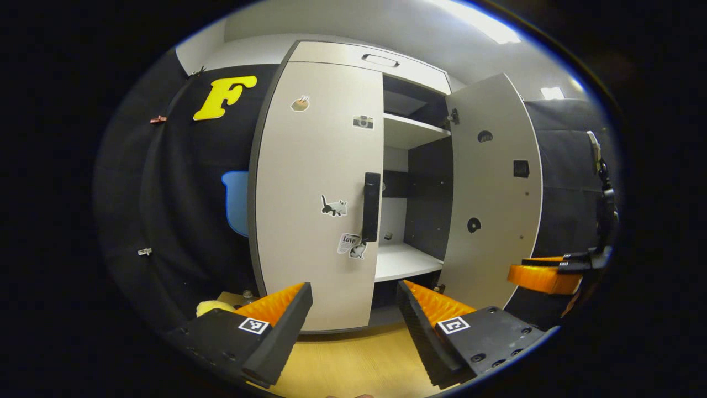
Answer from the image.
Order the spot at <284, 327> and the spot at <257, 90> by distance to the camera: which is closest? Reply in plain English.
That would be the spot at <284, 327>.
How far is the spot at <342, 302> from me, looking through this camera? Reply in plain English.
36.7 centimeters, roughly.
The spot at <316, 150> is how far from the camera? Reply in plain English.
32.9 centimeters, roughly.
